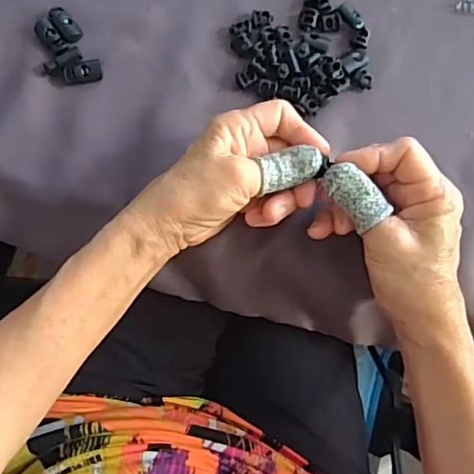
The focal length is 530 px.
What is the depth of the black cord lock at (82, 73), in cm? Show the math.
Edge pixels: (62, 72), (103, 72)
Actual span ≈ 2.8 cm
Apparent span = 103 - 62 = 41 px
Distance from the camera = focal length × actual span / apparent span = 530 × 2.8 / 41 = 36.2 cm
